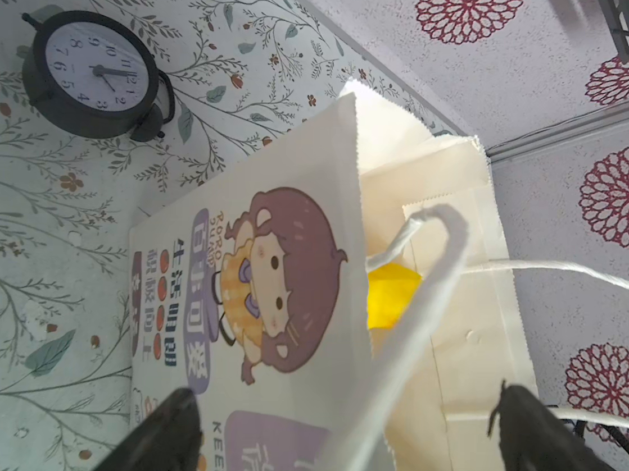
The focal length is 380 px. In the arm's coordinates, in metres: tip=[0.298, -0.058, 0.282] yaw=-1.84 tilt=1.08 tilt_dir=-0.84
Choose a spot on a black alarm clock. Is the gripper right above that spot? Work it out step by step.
Black alarm clock: at (91, 75)
Going straight down, the gripper lands at: (81, 372)
Error right in the picture ≈ -0.043 m, ignoring height (the point only appears right of the landing spot because of the viewpoint)
Error up in the picture ≈ 0.206 m
Picture right, in the arm's axes = (cos(yaw), sin(yaw)) = (cos(-1.84), sin(-1.84)) = (-0.266, -0.964)
Picture up, in the arm's axes = (-sin(yaw), cos(yaw)) = (0.964, -0.266)
Move = error right * picture right + error up * picture up = -0.043 * (-0.266, -0.964) + 0.206 * (0.964, -0.266) = (0.210, -0.013) m
Target = tip + move = (0.298, -0.058) + (0.210, -0.013) = (0.508, -0.071) m
Length of the move = sqrt(0.210^2 + (-0.013)^2) = 0.210 m
Lined up (within 0.02 m)? 0.210 >= 0.02, so no
